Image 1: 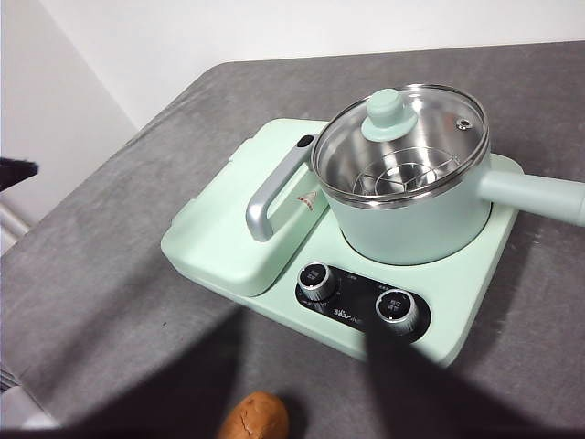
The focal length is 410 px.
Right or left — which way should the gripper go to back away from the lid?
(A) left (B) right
A
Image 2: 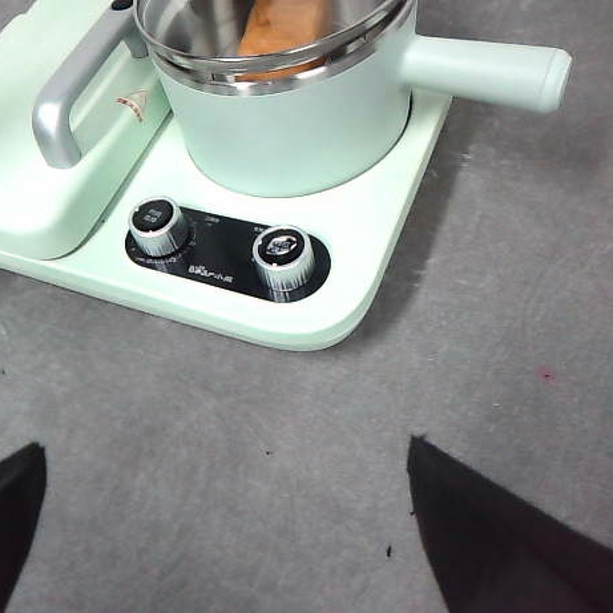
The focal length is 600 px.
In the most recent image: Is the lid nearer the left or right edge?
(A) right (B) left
B
